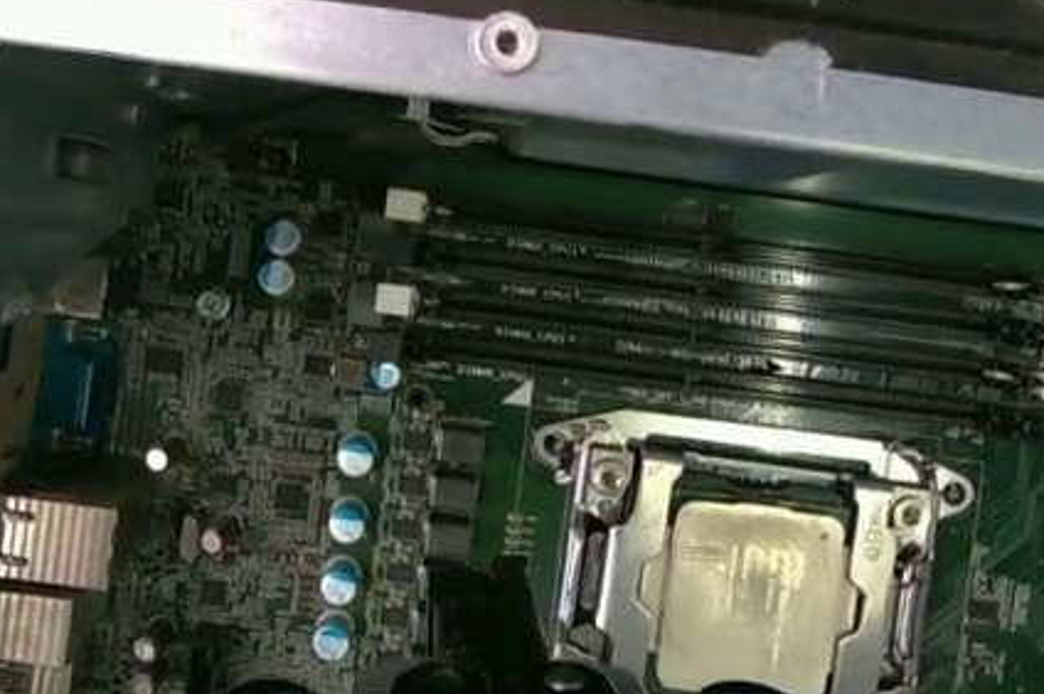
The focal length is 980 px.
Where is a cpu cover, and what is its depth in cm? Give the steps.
Position in the image: (907, 596)
Edges: (563, 549), (924, 597)
Apparent size = sqrt((924 - 563)^2 + (597 - 549)^2) = 364 px
Physical size ≈ 8.3 cm
Distance from the camera = focal length * physical size / apparent size = 980 * 8.3 / 364 = 22.3 cm
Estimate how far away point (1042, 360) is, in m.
0.213
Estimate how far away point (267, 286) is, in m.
0.216
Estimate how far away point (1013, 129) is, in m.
0.076
